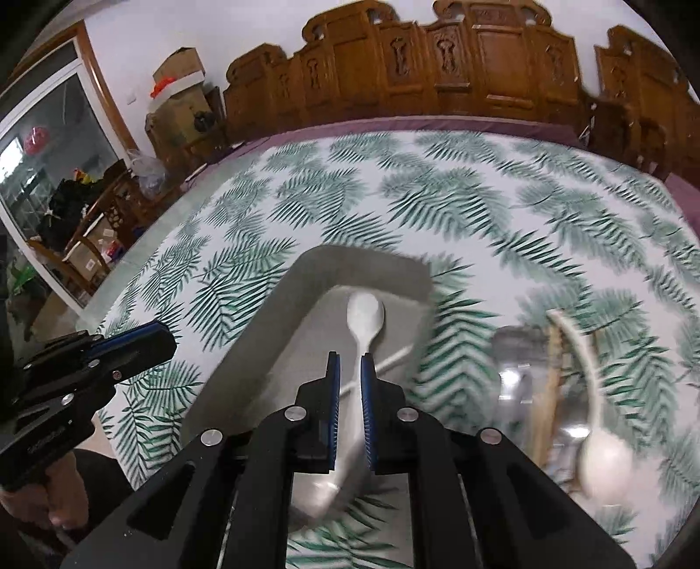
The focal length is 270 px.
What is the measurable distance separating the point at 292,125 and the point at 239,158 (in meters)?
0.74

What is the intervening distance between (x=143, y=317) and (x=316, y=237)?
0.32 metres

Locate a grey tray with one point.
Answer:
(271, 350)

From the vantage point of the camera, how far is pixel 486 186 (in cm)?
32.4

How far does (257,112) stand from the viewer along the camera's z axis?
137.0 centimetres

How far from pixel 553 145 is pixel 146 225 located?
1.78m

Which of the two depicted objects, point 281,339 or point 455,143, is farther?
point 455,143

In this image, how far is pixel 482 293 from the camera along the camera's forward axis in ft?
0.73

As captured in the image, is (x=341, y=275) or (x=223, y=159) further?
(x=223, y=159)

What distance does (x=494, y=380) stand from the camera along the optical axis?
6.77 inches

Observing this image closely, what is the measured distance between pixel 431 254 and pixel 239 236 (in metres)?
0.30

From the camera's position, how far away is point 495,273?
231mm

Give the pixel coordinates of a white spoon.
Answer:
(606, 464)

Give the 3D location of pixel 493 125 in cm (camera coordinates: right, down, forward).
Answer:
(54.6, -63.7, 75.6)

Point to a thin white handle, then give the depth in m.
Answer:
(396, 356), 0.197 m

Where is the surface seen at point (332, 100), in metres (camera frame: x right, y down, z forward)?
(-0.084, -1.009, 1.129)

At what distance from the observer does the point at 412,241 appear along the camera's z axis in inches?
11.38

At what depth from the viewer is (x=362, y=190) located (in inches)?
15.44

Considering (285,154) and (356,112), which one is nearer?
(285,154)

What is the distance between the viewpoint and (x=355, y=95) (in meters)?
1.06
